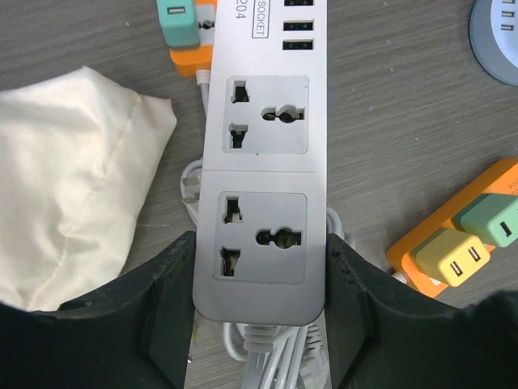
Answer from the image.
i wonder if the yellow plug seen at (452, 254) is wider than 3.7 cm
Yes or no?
Yes
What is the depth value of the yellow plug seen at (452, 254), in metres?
That's 0.26 m.
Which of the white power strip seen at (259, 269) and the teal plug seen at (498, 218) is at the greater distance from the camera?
It's the teal plug.
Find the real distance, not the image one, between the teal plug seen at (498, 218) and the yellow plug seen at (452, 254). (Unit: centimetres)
My estimate is 4 cm.
